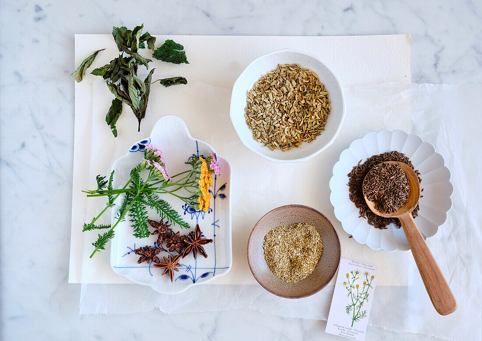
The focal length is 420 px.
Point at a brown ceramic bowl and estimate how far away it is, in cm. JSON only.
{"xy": [320, 269], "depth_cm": 49.4}
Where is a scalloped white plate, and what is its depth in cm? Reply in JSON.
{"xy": [207, 221], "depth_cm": 50.3}
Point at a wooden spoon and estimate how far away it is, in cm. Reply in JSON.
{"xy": [419, 246], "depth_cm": 46.8}
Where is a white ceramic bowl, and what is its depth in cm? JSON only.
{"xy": [429, 184], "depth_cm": 49.7}
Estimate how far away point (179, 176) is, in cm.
50.0
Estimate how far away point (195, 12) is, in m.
0.52
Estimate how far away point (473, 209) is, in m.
0.51
